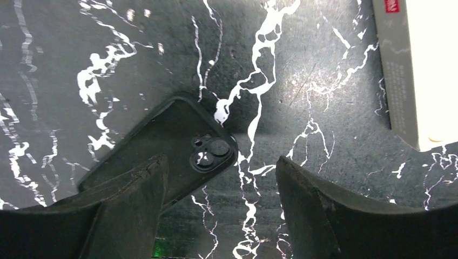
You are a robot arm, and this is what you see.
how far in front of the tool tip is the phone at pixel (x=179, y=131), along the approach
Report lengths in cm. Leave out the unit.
4.0
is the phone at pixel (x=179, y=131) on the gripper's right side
No.
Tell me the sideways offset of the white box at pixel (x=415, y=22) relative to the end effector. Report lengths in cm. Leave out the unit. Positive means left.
-10.1
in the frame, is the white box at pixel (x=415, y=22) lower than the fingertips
No.
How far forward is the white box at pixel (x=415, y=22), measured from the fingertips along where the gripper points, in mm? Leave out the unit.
37
